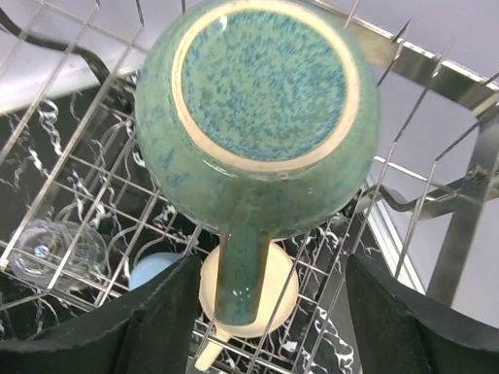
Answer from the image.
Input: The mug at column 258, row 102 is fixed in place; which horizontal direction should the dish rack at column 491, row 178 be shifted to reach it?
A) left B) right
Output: A)
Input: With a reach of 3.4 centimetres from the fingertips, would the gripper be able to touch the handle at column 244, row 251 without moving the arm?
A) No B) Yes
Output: B)
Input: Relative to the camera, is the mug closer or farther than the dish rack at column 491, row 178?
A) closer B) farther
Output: A)
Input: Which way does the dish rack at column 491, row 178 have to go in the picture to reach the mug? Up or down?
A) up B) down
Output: A)
